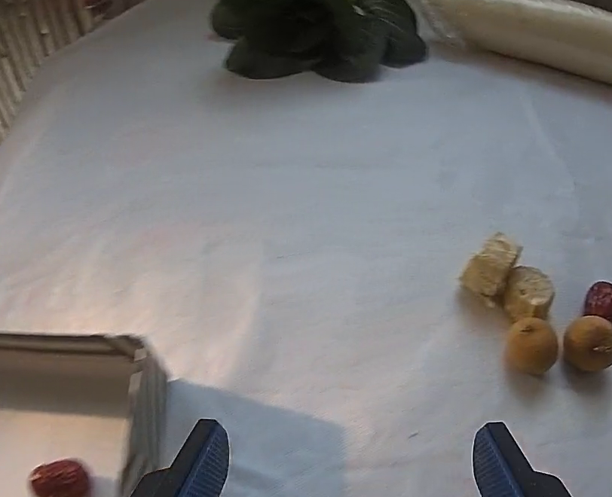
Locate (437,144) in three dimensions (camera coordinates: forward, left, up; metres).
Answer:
(0.285, -0.082, 0.069)

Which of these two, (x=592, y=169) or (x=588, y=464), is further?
(x=592, y=169)

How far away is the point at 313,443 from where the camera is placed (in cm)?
17.4

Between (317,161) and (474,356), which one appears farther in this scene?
(317,161)

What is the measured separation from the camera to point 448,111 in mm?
308

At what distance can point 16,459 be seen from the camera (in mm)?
169

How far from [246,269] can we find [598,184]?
0.232 meters

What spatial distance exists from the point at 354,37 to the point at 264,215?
6.84 inches

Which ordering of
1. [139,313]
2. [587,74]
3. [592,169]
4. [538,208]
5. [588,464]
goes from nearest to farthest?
[588,464] → [139,313] → [538,208] → [592,169] → [587,74]

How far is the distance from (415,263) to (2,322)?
22.7 centimetres

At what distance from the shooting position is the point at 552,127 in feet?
0.988

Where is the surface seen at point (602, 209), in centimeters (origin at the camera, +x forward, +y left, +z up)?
(25.1, -18.5, 3.1)

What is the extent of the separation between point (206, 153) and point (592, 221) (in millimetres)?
243

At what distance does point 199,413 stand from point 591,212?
0.249 meters

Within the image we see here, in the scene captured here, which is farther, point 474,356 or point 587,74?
point 587,74

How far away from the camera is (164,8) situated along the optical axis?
1.439 ft

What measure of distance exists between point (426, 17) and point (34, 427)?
15.78 inches

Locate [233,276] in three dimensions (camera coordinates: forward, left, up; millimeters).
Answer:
(227, 36, -13)

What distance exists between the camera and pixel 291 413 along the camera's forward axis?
0.182 metres

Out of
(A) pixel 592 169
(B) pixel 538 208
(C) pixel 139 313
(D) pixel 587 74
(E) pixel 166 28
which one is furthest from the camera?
(E) pixel 166 28

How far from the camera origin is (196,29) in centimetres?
40.9

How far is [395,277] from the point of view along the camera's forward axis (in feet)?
0.731

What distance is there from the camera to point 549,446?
16.6 centimetres
